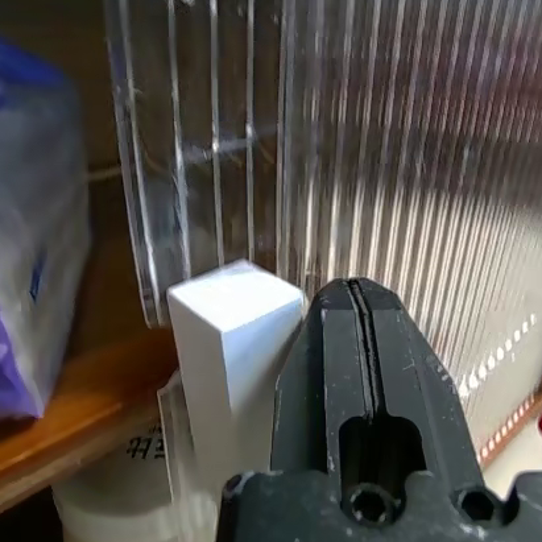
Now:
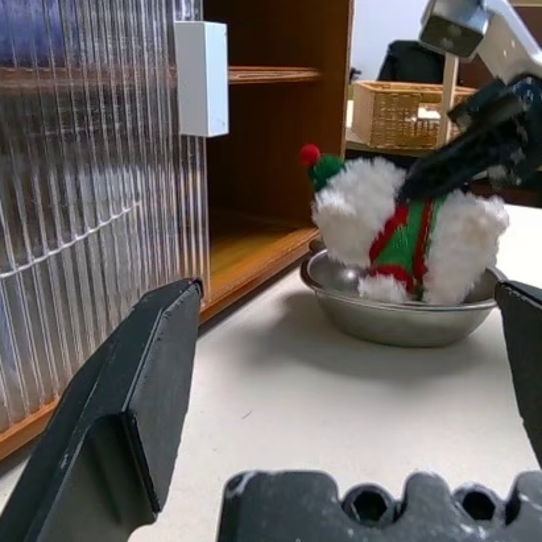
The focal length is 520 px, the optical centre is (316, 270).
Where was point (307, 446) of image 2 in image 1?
out of view
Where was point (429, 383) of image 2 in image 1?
out of view
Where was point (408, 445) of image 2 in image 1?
out of view
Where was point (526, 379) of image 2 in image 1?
on the gripper
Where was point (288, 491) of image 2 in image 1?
on the gripper
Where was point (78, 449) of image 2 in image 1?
on the gripper
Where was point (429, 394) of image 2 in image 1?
out of view
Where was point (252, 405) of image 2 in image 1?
out of view
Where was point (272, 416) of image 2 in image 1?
out of view
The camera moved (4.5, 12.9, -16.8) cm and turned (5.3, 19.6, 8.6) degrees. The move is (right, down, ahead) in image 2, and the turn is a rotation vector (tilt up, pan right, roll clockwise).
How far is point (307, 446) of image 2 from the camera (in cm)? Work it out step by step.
Same point in image 1: out of view, so can't triangulate
Depth by eye ≈ 25.4 cm
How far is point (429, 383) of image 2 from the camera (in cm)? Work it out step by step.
Same point in image 1: out of view, so can't triangulate
Depth by eye ≈ 30.2 cm
